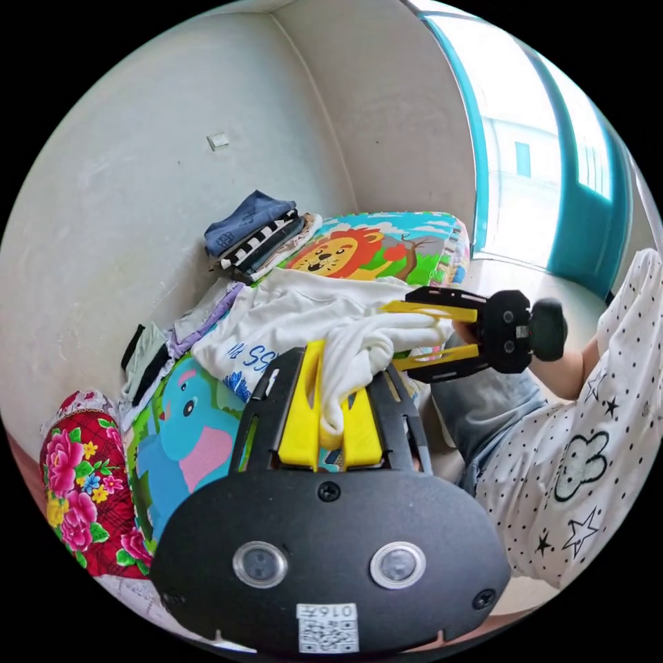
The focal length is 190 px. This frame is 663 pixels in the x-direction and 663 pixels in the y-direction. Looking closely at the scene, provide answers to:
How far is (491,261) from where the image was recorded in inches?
61.87

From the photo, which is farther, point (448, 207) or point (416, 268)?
point (448, 207)

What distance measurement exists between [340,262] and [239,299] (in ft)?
1.354

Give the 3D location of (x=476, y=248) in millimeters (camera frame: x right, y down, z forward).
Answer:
(1535, -976, 1645)

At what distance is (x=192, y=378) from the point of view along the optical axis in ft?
1.850

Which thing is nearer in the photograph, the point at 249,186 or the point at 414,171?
the point at 249,186

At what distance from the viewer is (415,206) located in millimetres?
1571

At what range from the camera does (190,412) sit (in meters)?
0.463

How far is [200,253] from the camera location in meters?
0.941

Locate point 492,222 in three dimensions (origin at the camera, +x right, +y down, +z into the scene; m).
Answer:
(1.666, -1.222, 1.429)

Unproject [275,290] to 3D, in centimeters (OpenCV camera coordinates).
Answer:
(-19.0, -15.4, 59.5)

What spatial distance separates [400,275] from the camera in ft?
1.722

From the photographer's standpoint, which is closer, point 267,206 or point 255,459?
point 255,459

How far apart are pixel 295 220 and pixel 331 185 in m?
1.124

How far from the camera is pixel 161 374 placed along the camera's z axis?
0.634m

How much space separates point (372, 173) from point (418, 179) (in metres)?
0.465

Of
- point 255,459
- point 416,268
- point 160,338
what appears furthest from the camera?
point 160,338

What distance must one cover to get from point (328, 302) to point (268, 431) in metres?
0.426

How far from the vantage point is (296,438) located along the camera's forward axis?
6.6 cm

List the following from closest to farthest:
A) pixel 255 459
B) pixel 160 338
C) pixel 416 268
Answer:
pixel 255 459
pixel 416 268
pixel 160 338

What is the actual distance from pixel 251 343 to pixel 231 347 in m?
0.074

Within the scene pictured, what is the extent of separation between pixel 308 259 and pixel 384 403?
833 millimetres

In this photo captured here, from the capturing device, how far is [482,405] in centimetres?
44.0
